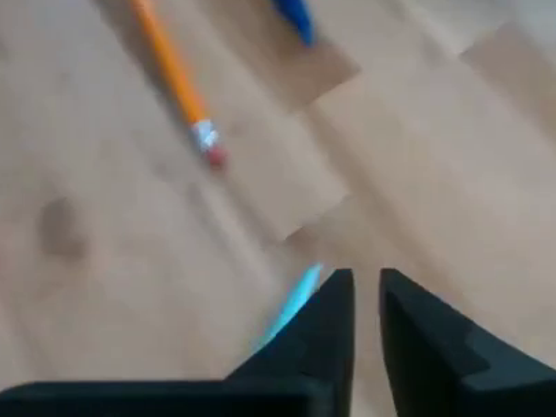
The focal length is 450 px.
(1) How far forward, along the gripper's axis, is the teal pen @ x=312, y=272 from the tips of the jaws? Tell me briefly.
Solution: Approx. 2.3 inches.
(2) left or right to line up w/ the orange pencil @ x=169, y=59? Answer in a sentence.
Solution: Pretty sure it's left.
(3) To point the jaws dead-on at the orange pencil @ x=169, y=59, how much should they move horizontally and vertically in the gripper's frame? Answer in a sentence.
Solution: The gripper should go 3.5 inches left and 1.9 inches up.
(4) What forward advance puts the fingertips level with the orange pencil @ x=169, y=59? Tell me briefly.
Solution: 5.2 inches or so.
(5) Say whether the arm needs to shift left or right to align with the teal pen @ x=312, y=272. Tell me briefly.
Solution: My answer: left.
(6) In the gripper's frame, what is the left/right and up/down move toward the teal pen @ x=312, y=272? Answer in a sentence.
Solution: The sideways and vertical offset from the gripper's axis to the teal pen @ x=312, y=272 is 0.7 inches left and 1.1 inches down.
